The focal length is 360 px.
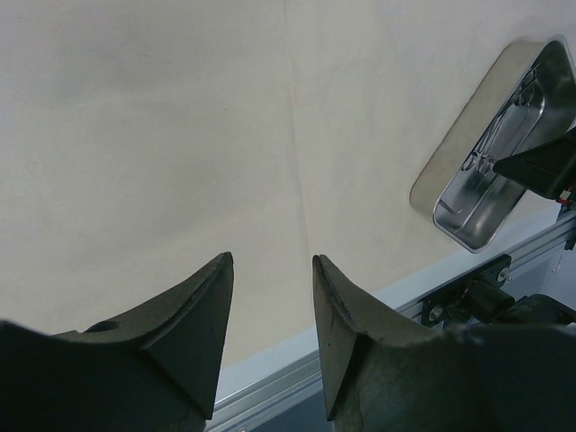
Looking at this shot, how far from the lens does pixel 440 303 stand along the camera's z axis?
561 mm

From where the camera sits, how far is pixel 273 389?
1.535 ft

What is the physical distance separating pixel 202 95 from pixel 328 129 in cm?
12.3

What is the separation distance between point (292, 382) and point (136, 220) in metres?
0.321

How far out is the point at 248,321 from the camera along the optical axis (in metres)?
0.392

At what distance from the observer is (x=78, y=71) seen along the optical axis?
0.227 metres

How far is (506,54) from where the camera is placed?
0.393 m

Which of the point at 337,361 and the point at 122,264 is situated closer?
the point at 337,361

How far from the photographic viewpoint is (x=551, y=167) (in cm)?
36.2

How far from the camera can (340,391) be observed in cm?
7.7

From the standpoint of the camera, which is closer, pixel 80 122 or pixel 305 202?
pixel 80 122

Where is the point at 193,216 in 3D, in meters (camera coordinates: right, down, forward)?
(-0.081, -0.003, 0.307)

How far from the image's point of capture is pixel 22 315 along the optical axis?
27.5cm

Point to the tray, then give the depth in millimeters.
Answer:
(450, 220), 487 millimeters

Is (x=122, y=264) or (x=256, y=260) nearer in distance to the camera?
(x=122, y=264)

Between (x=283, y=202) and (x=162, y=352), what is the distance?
0.282 m

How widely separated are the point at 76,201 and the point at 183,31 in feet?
0.474

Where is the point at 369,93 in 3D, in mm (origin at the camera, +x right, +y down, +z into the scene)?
(80, -121, 337)
